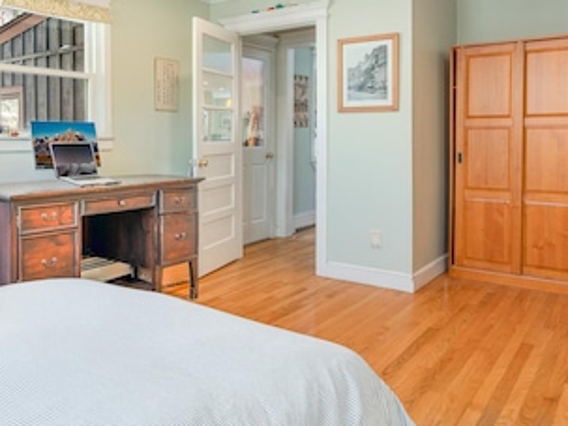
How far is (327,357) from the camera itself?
4.53ft

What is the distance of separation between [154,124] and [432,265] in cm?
245

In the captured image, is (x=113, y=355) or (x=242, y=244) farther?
(x=242, y=244)

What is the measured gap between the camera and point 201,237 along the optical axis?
14.3ft

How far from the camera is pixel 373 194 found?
167 inches

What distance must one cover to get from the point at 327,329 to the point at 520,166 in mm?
2065

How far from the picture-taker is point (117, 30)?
3753mm

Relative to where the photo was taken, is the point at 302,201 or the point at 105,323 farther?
the point at 302,201

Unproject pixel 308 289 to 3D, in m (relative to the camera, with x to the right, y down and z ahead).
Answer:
(0.15, 0.55, 4.17)

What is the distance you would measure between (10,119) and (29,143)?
21 centimetres

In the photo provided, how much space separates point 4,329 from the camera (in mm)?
1300

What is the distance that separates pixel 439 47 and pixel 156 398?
4.13 metres

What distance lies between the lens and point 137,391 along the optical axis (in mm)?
1064

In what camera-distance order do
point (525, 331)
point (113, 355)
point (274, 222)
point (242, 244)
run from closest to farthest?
point (113, 355) < point (525, 331) < point (242, 244) < point (274, 222)

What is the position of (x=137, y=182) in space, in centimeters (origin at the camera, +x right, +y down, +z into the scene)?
(-93, -19, 328)

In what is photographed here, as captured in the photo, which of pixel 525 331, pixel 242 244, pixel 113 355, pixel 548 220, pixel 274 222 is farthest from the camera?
pixel 274 222

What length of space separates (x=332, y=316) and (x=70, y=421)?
9.07 ft

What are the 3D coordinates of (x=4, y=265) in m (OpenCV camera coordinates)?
(-1.39, 0.27, 2.52)

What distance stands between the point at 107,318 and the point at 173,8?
3.50 meters

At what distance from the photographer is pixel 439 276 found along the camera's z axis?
469 cm

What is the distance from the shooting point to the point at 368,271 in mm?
4346

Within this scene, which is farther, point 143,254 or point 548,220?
point 548,220

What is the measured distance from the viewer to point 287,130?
6.17 metres
